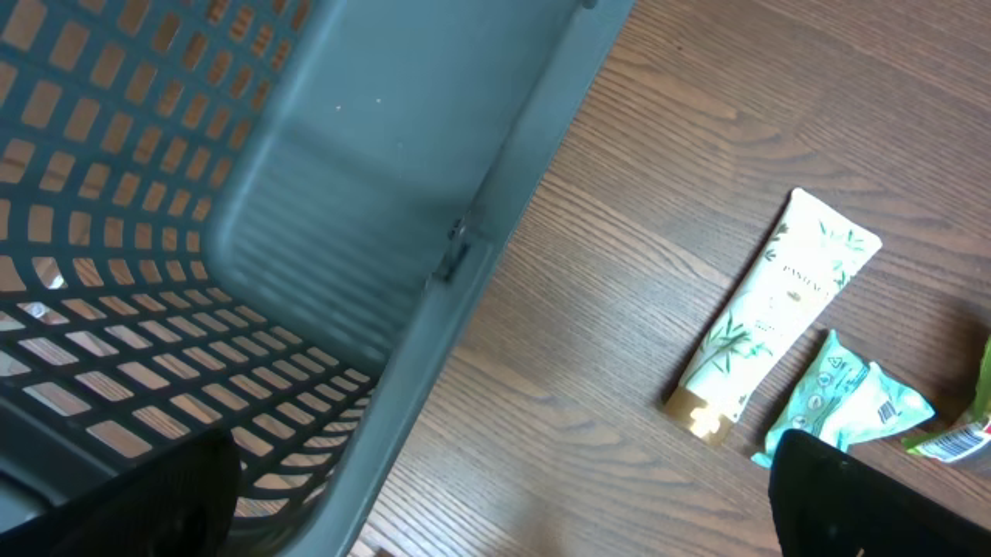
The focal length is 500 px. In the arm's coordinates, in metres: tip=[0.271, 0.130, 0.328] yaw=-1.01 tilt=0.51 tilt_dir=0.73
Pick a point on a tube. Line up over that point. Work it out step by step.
Tube: at (821, 248)
Going straight down, the gripper lands at: (534, 339)
Gap right in the picture ≈ 0.225 m
Gap up in the picture ≈ 0.076 m
Picture right, in the arm's axes = (cos(yaw), sin(yaw)) = (cos(-1.01), sin(-1.01)) = (0.532, -0.847)
Picture up, in the arm's axes = (-sin(yaw), cos(yaw)) = (0.847, 0.532)
Move = gap right · picture right + gap up · picture up = 0.225 · (0.532, -0.847) + 0.076 · (0.847, 0.532) = (0.184, -0.150) m
Target = tip + move = (0.271, 0.130) + (0.184, -0.150) = (0.455, -0.020) m
Length of the move = √(0.184² + (-0.150)²) = 0.237 m
Lined up before moving (within 0.02 m)? 0.237 ≥ 0.02, so no
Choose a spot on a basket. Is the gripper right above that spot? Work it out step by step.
Basket: at (276, 153)
Going straight down, the gripper lands at: (534, 339)
Gap right in the picture ≈ -0.238 m
Gap up in the picture ≈ 0.167 m
Picture right, in the arm's axes = (cos(yaw), sin(yaw)) = (cos(-1.01), sin(-1.01)) = (0.532, -0.847)
Picture up, in the arm's axes = (-sin(yaw), cos(yaw)) = (0.847, 0.532)
Move = gap right · picture right + gap up · picture up = -0.238 · (0.532, -0.847) + 0.167 · (0.847, 0.532) = (0.015, 0.290) m
Target = tip + move = (0.271, 0.130) + (0.015, 0.290) = (0.286, 0.420) m
Length of the move = √(0.015² + 0.290²) = 0.290 m
Lined up (within 0.02 m)? 0.290 ≥ 0.02, so no
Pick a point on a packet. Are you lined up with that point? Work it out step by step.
Packet: at (852, 404)
Going straight down, the gripper lands at: (534, 339)
Gap right in the picture ≈ 0.235 m
Gap up in the picture ≈ -0.041 m
Picture right, in the arm's axes = (cos(yaw), sin(yaw)) = (cos(-1.01), sin(-1.01)) = (0.532, -0.847)
Picture up, in the arm's axes = (-sin(yaw), cos(yaw)) = (0.847, 0.532)
Move = gap right · picture right + gap up · picture up = 0.235 · (0.532, -0.847) + (-0.041) · (0.847, 0.532) = (0.090, -0.221) m
Target = tip + move = (0.271, 0.130) + (0.090, -0.221) = (0.361, -0.091) m
Length of the move = √(0.090² + (-0.221)²) = 0.239 m
Lined up (within 0.02 m)? 0.239 ≥ 0.02, so no
